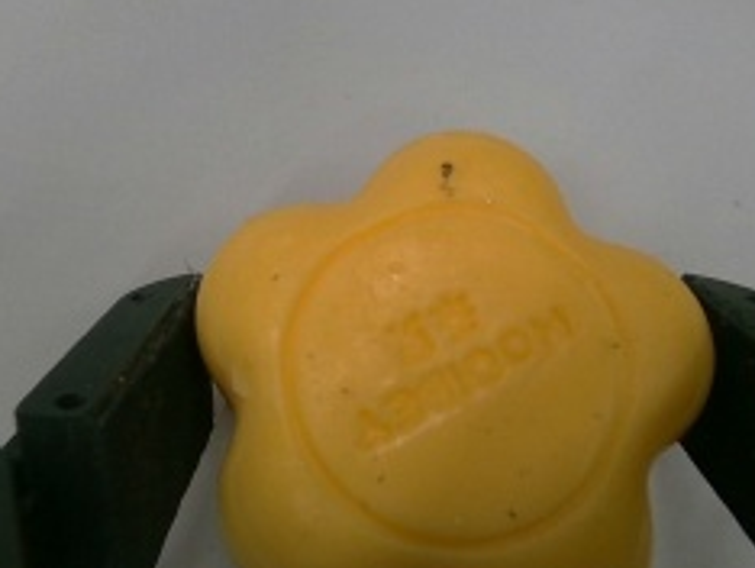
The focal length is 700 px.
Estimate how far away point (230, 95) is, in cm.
12.8
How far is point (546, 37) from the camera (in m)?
0.132
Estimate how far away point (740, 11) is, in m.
0.133
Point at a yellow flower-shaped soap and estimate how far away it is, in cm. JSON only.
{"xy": [456, 353], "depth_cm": 6.7}
